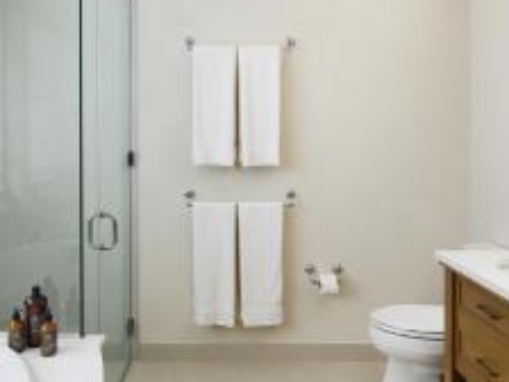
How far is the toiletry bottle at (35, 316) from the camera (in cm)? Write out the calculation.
Edges: (36, 284), (37, 347)
Real size ≈ 20.9 cm
Size in the image = sqrt((37 - 36)^2 + (347 - 284)^2) = 63 px
Focal length ≈ 510 px
Distance from the camera = focal length * real size / size in the image = 510 * 20.9 / 63 = 169.2 cm
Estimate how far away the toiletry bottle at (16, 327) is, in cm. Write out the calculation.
Edges: (17, 308), (16, 352)
Real size ≈ 14.7 cm
Size in the image = sqrt((17 - 16)^2 + (352 - 308)^2) = 44 px
Distance from the camera = focal length * real size / size in the image = 510 * 14.7 / 44 = 170.4 cm
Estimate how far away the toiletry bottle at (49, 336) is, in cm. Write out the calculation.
Edges: (48, 311), (47, 357)
Real size ≈ 14.8 cm
Size in the image = sqrt((48 - 47)^2 + (357 - 311)^2) = 46 px
Distance from the camera = focal length * real size / size in the image = 510 * 14.8 / 46 = 164.1 cm
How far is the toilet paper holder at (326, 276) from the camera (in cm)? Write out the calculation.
Edges: (304, 271), (343, 271)
Real size ≈ 21.5 cm
Size in the image = 343 - 304 = 39 px
Distance from the camera = focal length * real size / size in the image = 510 * 21.5 / 39 = 281.2 cm
